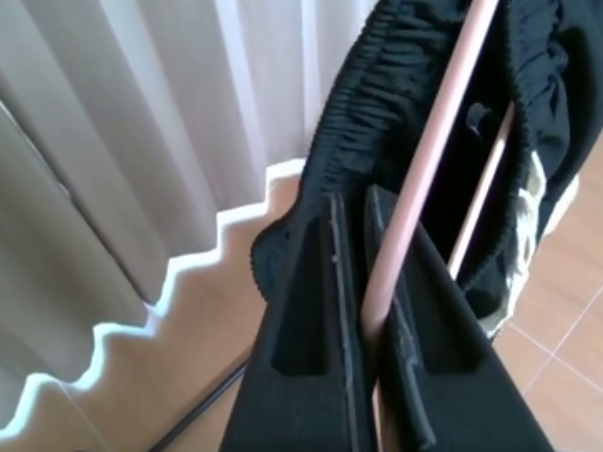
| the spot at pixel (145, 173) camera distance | 1062mm |
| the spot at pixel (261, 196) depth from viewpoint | 1342mm |
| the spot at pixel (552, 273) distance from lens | 1310mm |
